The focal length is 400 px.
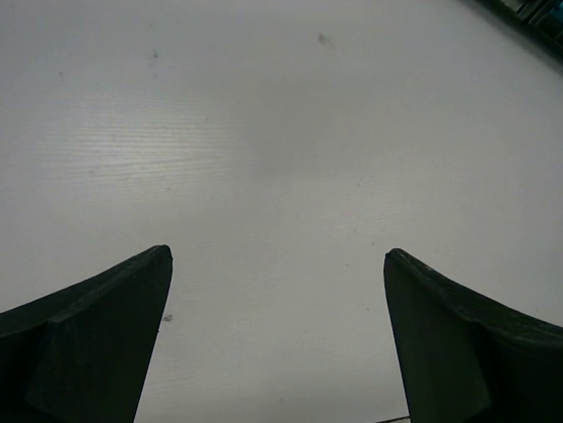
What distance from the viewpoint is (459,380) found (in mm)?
82

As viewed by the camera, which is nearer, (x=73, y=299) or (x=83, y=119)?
(x=73, y=299)

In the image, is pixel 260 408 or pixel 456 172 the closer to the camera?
pixel 260 408

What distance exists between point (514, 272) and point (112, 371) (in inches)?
19.84

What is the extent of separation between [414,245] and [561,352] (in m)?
0.422

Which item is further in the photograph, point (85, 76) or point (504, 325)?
point (85, 76)

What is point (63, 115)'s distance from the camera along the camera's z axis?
0.395 metres

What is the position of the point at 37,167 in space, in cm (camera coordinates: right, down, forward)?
(-23.7, -4.3, 38.5)

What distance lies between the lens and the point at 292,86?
44.8cm

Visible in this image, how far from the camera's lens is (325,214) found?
439 mm

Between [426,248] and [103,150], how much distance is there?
1.213 feet

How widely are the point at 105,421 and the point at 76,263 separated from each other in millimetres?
322

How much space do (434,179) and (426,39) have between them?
180mm

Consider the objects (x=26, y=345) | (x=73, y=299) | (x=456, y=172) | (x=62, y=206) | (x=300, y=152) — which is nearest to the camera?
(x=26, y=345)

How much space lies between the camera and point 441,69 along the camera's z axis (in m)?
0.492

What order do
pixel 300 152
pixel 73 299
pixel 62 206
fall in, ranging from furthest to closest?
pixel 300 152
pixel 62 206
pixel 73 299

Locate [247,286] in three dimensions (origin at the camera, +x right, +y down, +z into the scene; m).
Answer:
(-0.035, 0.078, 0.412)

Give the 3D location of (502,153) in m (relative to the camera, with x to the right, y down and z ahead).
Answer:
(0.284, -0.074, 0.496)

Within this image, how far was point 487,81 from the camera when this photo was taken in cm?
50.4

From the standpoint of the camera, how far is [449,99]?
0.489 metres

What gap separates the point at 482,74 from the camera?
50.4 centimetres

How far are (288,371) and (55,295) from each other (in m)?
0.351

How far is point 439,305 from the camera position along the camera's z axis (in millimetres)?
92
